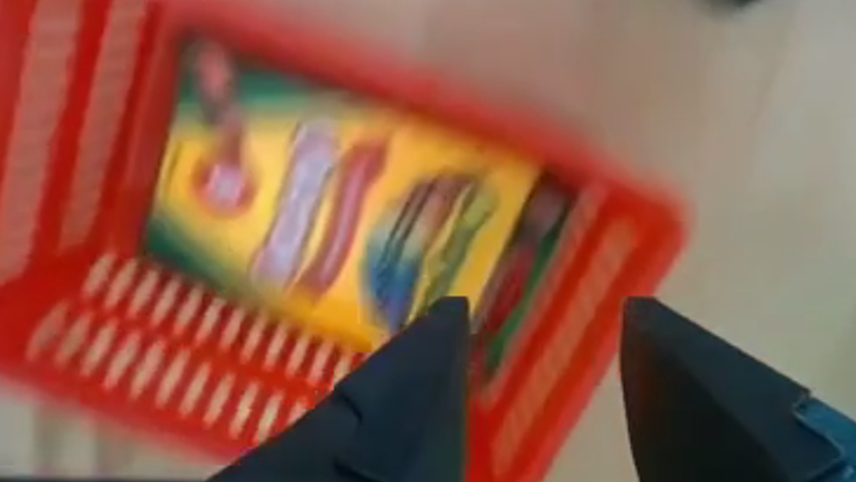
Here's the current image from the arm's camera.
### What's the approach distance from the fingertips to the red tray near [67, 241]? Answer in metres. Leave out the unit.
0.098

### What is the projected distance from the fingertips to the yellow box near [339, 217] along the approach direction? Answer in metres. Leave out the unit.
0.103

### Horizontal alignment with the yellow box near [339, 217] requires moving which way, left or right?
left

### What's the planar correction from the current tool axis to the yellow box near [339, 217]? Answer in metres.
left 0.048, down 0.022

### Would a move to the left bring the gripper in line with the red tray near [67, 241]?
yes

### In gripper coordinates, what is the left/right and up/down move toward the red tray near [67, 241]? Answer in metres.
left 0.124, down 0.027

